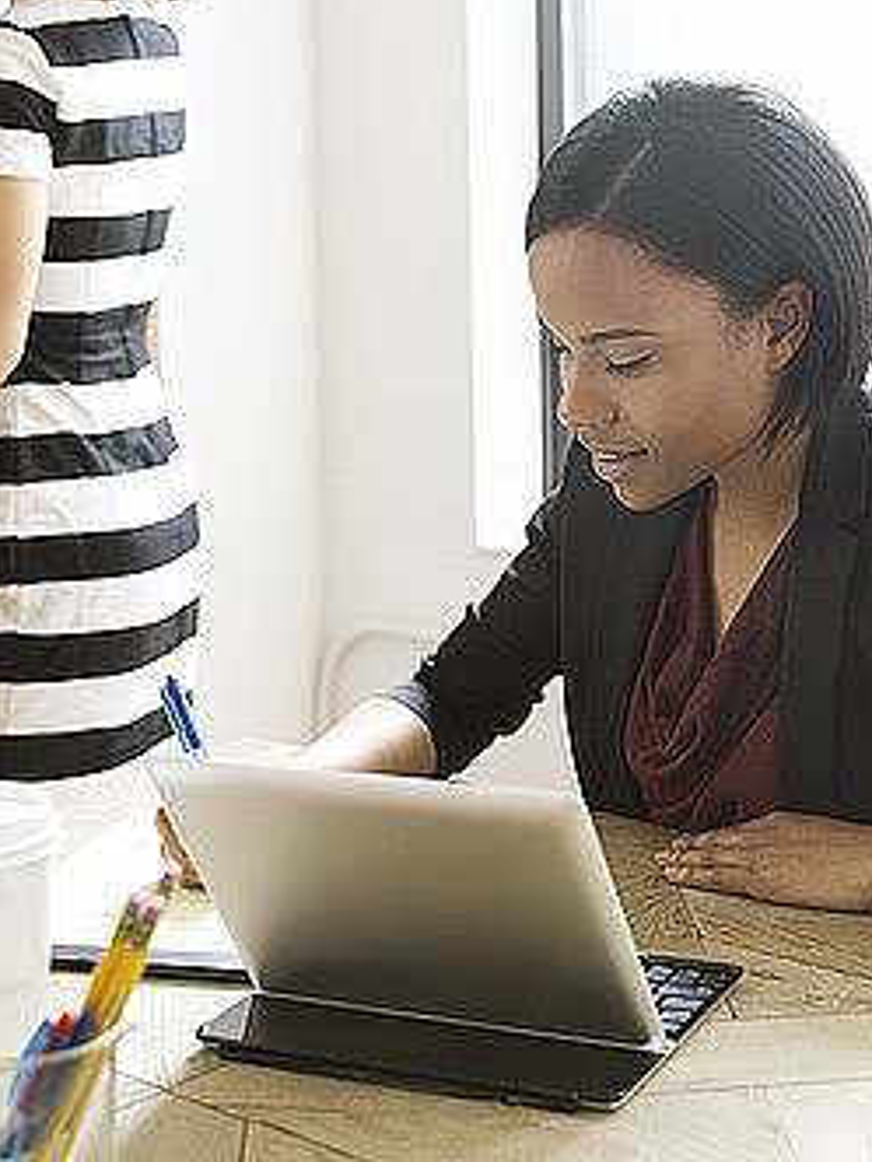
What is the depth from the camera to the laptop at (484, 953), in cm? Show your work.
Edges: (216, 912), (745, 971)
Actual size across the view ~ 27.5 cm
Apparent size = sqrt((745 - 216)**2 + (971 - 912)**2) = 532 px
Focal length ~ 2200 px
Distance from the camera = focal length * actual size / apparent size = 2200 * 27.5 / 532 = 113.7 cm
